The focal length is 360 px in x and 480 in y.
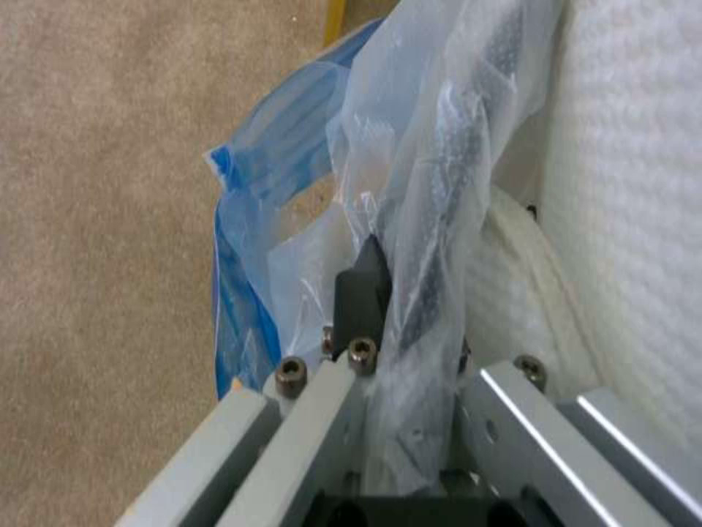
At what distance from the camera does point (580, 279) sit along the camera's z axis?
0.391 feet

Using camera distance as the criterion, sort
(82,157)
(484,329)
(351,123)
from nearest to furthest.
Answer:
(484,329)
(351,123)
(82,157)

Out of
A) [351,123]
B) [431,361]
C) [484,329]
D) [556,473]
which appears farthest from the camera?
[351,123]

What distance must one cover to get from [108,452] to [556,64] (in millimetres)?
497

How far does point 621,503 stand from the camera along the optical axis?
0.06 meters

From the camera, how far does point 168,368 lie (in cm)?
43.9

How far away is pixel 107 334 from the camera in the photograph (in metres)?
0.43

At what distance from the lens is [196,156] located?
1.711 ft

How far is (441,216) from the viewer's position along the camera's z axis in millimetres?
101

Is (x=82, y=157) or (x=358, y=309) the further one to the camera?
(x=82, y=157)

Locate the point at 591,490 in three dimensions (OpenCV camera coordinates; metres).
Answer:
(0.042, 0.030, 0.062)

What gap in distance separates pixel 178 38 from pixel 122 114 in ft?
0.45

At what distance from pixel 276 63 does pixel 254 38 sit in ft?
0.17

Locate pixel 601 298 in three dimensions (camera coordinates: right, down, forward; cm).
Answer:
(7.8, 0.8, 11.0)

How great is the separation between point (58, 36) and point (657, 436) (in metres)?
0.73

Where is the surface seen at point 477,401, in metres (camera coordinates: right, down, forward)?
(0.032, 0.026, 0.090)

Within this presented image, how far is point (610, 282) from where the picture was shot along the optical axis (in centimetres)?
10.6

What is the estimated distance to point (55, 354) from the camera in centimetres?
41.7

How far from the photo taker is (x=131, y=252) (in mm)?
465

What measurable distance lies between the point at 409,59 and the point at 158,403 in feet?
1.40

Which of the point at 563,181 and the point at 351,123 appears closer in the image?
the point at 563,181

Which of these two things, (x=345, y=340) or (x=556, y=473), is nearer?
(x=556, y=473)

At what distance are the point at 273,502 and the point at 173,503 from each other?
0.057 feet
